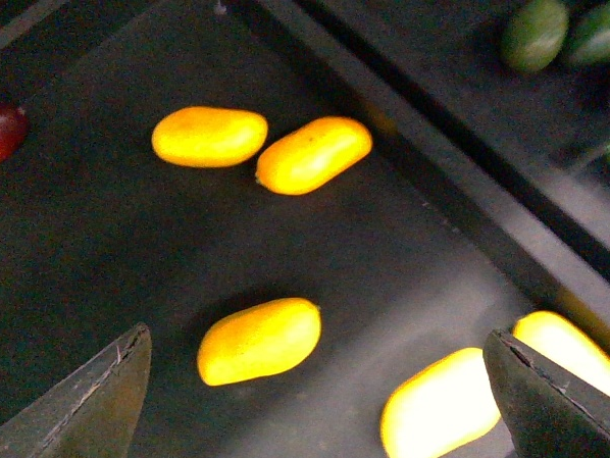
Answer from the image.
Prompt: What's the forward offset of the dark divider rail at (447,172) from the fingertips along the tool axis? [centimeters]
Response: 25.9 cm from the fingertips.

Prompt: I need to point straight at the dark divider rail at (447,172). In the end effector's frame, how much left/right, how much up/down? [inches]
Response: Move the gripper 5.2 in to the right and 1.9 in down.

